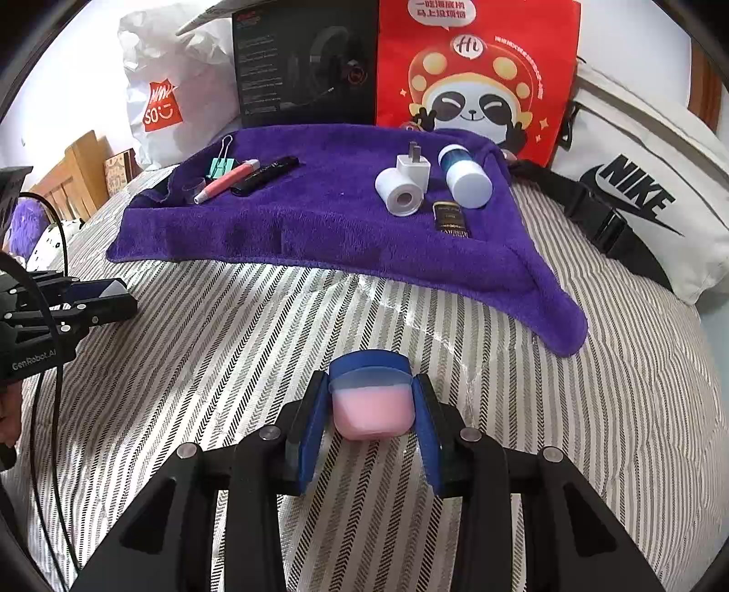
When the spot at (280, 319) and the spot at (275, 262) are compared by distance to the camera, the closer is the spot at (280, 319).
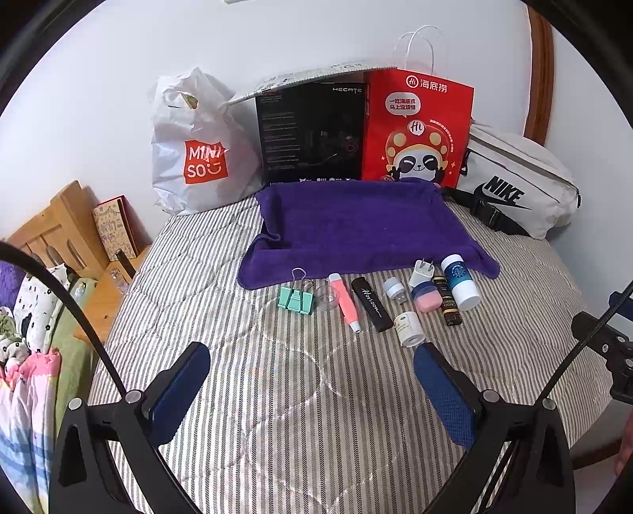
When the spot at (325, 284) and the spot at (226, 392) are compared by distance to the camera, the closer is the spot at (226, 392).
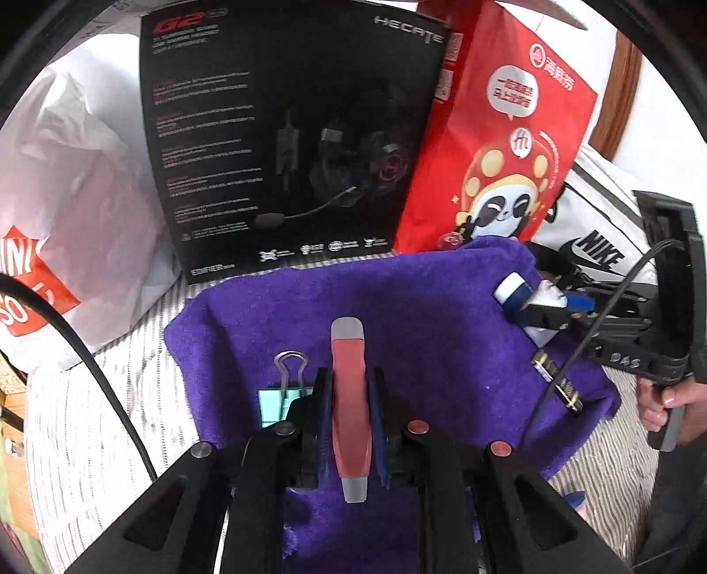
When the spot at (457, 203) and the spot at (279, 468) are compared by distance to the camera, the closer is the spot at (279, 468).
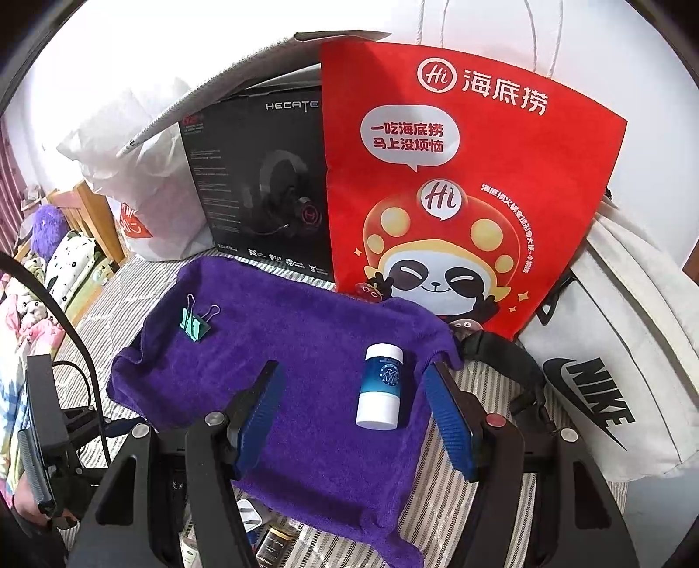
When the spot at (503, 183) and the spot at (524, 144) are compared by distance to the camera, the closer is the spot at (524, 144).
